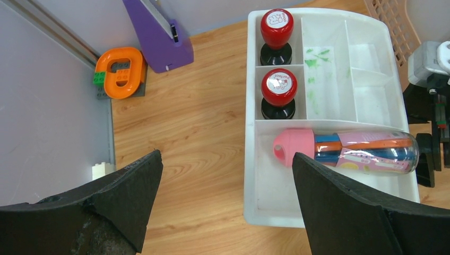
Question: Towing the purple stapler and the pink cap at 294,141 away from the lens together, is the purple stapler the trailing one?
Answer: No

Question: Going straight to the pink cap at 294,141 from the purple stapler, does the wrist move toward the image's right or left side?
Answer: Right

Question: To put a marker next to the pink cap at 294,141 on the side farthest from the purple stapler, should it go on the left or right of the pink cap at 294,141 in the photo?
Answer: Right

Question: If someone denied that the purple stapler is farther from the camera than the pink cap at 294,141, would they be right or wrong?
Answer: Wrong

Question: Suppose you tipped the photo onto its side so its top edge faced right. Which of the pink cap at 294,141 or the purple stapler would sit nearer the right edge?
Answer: The purple stapler

